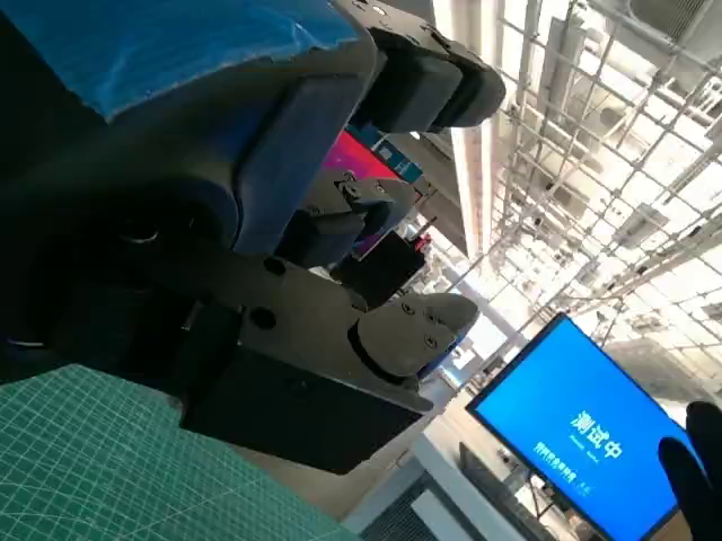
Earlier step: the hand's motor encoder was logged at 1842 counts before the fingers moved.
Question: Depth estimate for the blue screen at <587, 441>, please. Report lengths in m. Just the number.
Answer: 1.040

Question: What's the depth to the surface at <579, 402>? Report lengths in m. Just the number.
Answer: 1.052

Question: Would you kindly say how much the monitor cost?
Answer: The photo can't tell me that

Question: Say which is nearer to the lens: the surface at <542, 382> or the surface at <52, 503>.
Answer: surface at <52, 503>

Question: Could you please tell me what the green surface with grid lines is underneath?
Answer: The black robotic hand

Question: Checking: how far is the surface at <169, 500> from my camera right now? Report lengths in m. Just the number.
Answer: 0.339

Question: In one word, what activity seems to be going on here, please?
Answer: Testing

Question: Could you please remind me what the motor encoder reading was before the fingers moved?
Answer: 1842 counts

